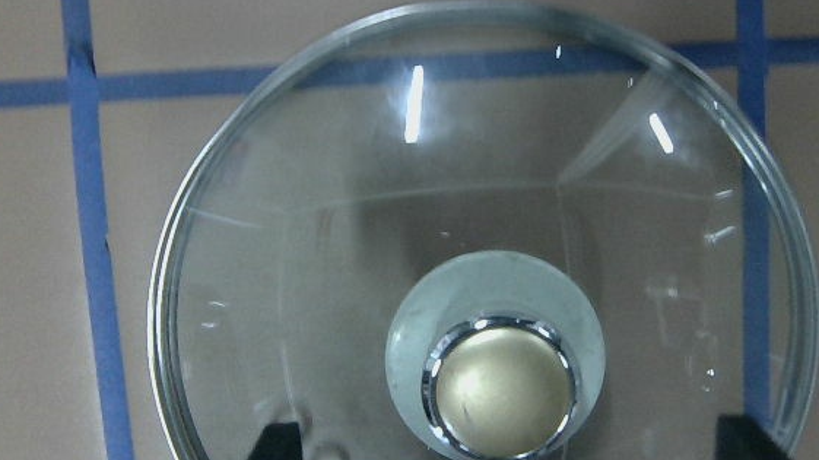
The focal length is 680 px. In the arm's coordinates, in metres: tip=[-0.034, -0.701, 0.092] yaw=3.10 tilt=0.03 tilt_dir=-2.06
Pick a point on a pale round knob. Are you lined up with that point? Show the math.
Pale round knob: at (502, 390)
Where the gripper would land: (494, 398)
Error right in the image ≈ 0.002 m
Error up in the image ≈ 0.002 m
Image right, in the arm's axes = (cos(yaw), sin(yaw)) = (cos(3.10), sin(3.10)) = (-0.999, 0.042)
Image up, in the arm's axes = (-sin(yaw), cos(yaw)) = (-0.042, -0.999)
Move = error right × image right + error up × image up = 0.002 × (-0.999, 0.042) + 0.002 × (-0.042, -0.999) = (-0.002, -0.002) m
Target = tip + move = (-0.034, -0.701) + (-0.002, -0.002) = (-0.036, -0.703) m
Distance to move = √((-0.002)² + (-0.002)²) = 0.003 m
Lined up (within 0.02 m)? 0.003 < 0.02, so yes
